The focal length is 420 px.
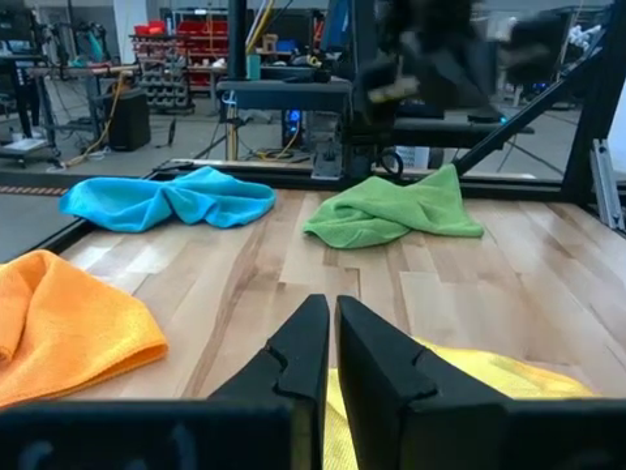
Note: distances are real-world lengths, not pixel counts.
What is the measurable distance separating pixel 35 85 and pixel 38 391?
3.74 m

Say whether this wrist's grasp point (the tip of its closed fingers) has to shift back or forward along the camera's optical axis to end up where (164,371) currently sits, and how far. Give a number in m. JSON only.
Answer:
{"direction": "forward", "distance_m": 0.163}

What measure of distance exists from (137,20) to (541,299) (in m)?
4.12

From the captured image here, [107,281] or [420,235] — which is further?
[420,235]

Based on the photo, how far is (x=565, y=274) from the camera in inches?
15.20

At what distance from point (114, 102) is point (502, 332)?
345.7 cm

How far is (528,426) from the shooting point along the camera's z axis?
36mm

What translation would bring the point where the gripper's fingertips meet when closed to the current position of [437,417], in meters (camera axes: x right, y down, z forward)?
(0.009, 0.001, -0.061)

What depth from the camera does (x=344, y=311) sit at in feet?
0.31

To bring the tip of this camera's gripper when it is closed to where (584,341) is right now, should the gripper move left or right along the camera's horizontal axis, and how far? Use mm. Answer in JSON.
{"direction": "right", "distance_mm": 192}

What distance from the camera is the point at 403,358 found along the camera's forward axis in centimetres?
7.1

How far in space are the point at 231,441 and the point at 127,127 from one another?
11.774 feet

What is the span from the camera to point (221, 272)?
0.38m

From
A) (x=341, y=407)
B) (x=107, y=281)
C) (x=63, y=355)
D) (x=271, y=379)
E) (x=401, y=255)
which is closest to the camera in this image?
(x=271, y=379)

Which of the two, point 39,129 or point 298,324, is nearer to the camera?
point 298,324

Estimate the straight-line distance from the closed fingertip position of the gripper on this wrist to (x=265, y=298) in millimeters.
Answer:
241

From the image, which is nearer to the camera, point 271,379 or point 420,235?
point 271,379

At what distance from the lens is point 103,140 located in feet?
10.69

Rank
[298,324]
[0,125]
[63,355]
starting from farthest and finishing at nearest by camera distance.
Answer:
[0,125] → [63,355] → [298,324]

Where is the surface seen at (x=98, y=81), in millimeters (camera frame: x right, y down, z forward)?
(-1698, -1211, 3252)

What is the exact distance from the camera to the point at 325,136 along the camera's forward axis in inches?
23.20

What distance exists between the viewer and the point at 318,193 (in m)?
0.53

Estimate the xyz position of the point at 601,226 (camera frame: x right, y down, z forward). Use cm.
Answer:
(31.3, -0.9, 47.0)

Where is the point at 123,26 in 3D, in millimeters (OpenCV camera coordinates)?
(-1648, -1803, 3577)

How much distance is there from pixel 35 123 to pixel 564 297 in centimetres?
399.5

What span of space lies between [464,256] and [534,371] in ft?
0.49

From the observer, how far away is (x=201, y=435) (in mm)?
35
